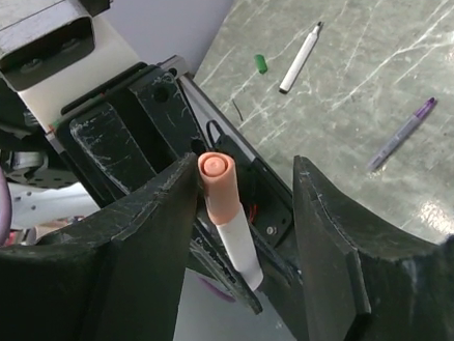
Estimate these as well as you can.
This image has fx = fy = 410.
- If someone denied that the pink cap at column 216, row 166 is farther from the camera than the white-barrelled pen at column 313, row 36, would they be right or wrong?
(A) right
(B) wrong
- (A)
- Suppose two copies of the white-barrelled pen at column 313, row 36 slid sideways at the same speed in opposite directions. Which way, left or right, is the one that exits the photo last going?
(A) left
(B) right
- (A)
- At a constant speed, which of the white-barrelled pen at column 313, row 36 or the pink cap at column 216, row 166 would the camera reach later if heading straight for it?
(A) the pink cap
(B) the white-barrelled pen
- (B)
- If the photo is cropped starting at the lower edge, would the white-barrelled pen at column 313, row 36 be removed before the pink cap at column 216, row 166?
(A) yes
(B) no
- (B)
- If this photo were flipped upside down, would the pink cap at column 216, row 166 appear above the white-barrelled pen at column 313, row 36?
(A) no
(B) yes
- (B)
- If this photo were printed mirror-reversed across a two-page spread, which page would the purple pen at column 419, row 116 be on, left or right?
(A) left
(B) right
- (A)
